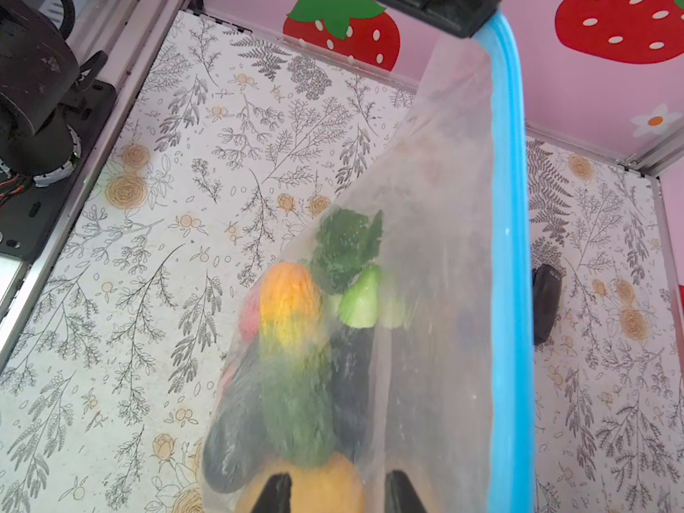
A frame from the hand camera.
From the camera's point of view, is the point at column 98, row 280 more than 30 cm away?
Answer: yes
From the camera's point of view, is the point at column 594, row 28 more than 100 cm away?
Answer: no
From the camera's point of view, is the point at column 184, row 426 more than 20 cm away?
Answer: yes
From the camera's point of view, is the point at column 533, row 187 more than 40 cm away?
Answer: yes
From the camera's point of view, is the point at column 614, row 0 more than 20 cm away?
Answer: yes
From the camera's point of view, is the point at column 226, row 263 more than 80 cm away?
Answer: no
